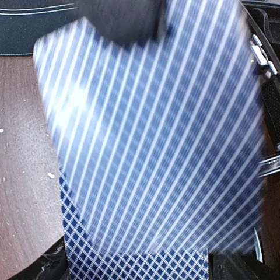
Prompt: If you measured from the camera, would the spot at pixel 40,213 or the deck at 134,267 be closer?
[A] the spot at pixel 40,213 [B] the deck at 134,267
Response: B

Prompt: What's the depth of the spot at pixel 72,205 in this frame?
[A] 15cm [B] 8cm [C] 28cm
Response: B

Prompt: Please report the distance between the lens and the spot at pixel 270,39.
[A] 19cm [B] 9cm [C] 42cm
Response: B

